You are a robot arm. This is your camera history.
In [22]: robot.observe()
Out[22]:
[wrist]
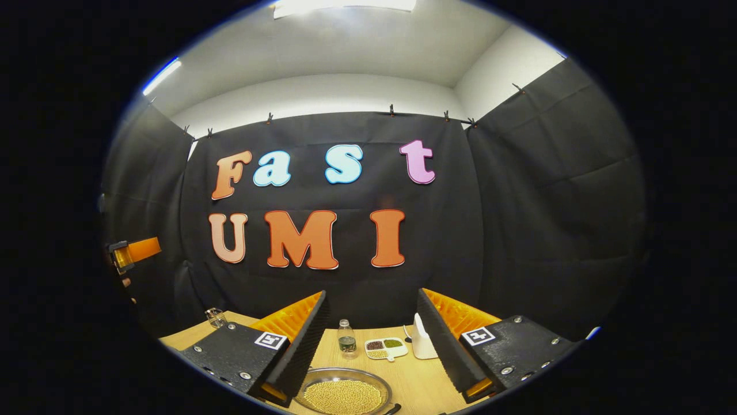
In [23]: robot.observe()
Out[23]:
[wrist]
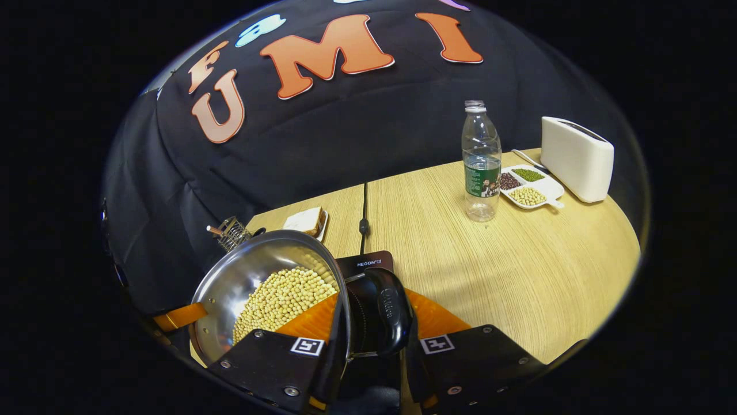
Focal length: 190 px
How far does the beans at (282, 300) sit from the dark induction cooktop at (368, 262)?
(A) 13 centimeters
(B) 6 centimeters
A
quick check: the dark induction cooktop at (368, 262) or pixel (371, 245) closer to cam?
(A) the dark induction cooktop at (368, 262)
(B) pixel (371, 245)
A
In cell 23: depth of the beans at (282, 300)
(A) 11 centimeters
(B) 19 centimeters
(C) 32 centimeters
B
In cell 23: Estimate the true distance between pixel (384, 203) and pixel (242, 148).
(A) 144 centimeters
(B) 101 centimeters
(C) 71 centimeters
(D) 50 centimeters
D
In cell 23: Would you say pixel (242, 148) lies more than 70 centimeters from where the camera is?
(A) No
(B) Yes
A
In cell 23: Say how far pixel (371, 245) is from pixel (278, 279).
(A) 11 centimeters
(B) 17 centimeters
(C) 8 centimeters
B
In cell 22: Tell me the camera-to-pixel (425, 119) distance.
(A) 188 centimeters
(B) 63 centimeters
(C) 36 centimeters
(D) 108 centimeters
D
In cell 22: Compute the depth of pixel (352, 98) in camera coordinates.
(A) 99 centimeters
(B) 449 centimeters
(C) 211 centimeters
C
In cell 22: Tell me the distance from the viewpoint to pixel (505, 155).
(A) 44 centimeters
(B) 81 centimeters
B
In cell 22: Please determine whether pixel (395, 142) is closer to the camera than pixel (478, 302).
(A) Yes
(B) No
B
